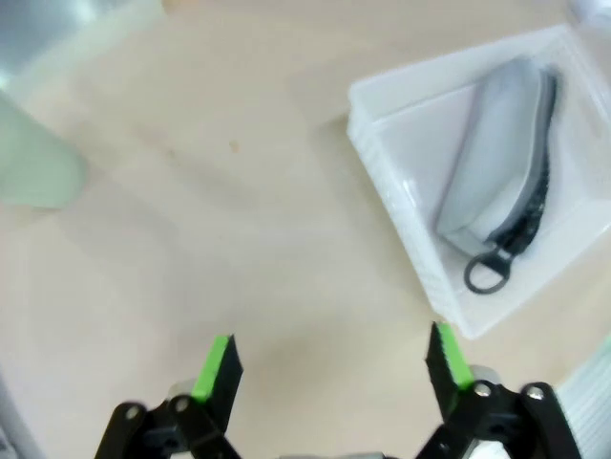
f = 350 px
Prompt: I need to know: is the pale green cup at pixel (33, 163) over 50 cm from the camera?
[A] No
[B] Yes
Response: A

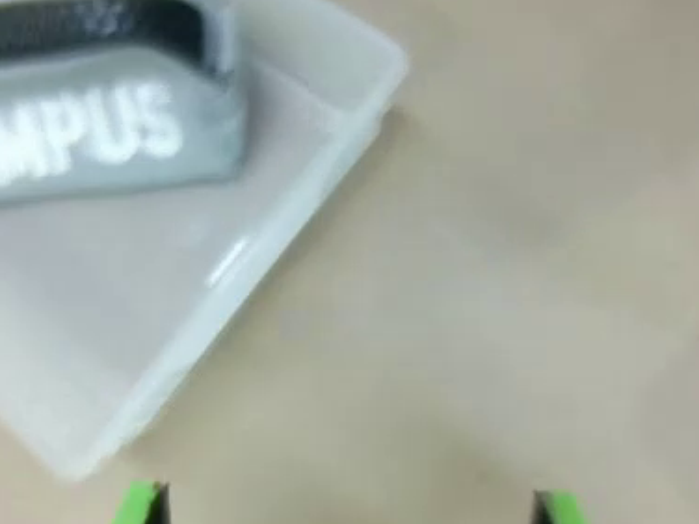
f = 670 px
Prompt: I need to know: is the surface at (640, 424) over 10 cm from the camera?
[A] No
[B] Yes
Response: B

